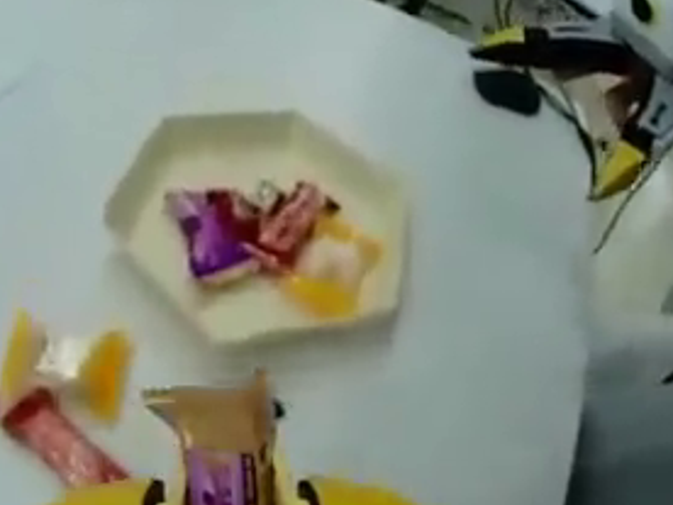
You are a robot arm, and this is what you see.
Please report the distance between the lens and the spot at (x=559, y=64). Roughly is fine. ~37cm
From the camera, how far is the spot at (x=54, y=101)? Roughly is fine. ~40cm
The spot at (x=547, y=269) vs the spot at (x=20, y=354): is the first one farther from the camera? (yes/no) yes
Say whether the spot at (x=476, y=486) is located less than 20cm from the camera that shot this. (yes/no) no
